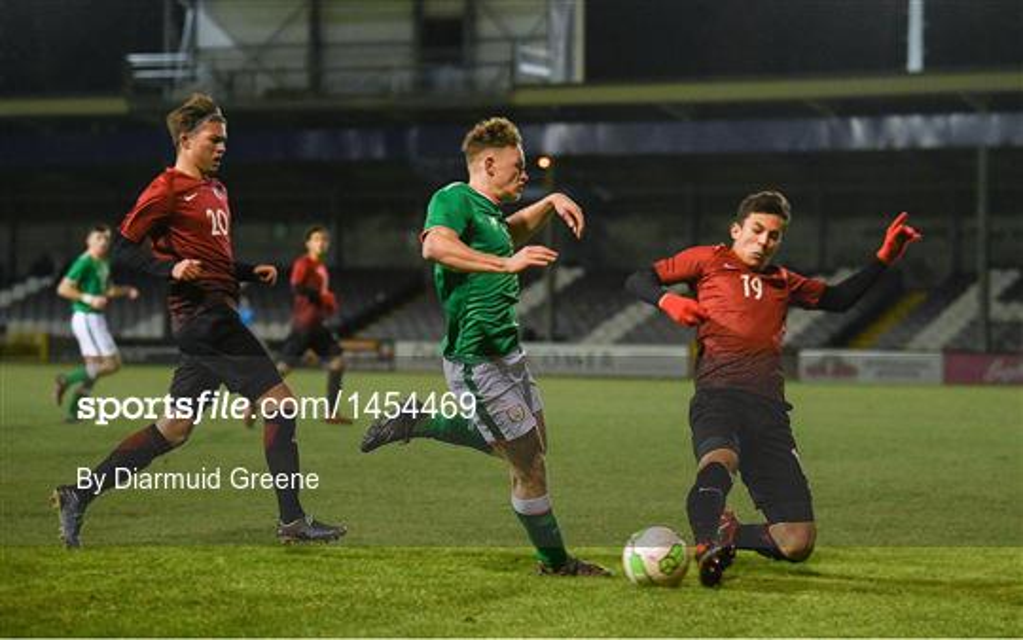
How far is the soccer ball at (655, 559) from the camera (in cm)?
1316.4
